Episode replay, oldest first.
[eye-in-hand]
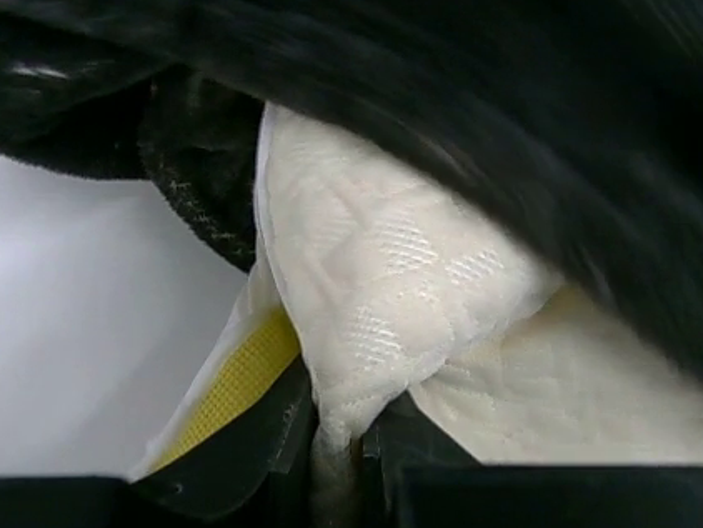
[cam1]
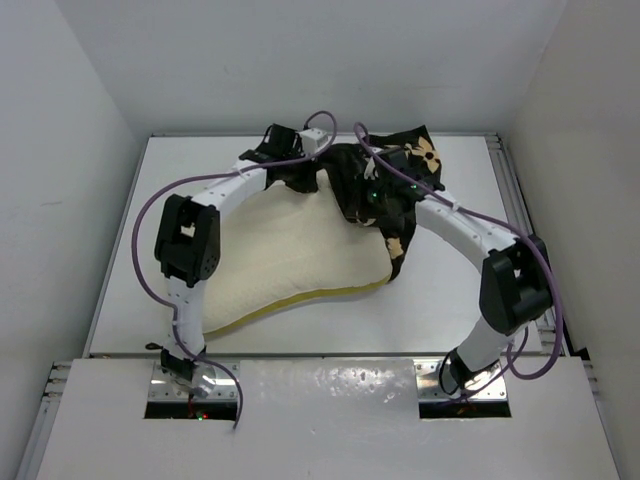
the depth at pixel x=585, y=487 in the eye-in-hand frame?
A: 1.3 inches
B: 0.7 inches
A: 1.3 inches
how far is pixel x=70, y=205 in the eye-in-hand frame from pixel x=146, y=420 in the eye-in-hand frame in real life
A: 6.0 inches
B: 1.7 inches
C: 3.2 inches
C: 3.2 inches
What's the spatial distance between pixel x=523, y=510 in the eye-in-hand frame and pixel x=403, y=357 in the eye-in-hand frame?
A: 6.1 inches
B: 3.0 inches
B: 3.0 inches
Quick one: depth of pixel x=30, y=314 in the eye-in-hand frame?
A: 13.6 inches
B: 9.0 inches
B: 9.0 inches
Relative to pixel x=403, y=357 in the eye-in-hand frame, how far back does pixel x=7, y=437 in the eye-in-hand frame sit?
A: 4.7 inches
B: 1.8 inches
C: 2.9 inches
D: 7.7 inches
A: 4.7 inches
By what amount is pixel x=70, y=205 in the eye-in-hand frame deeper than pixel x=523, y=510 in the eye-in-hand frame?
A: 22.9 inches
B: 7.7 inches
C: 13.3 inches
B: 7.7 inches
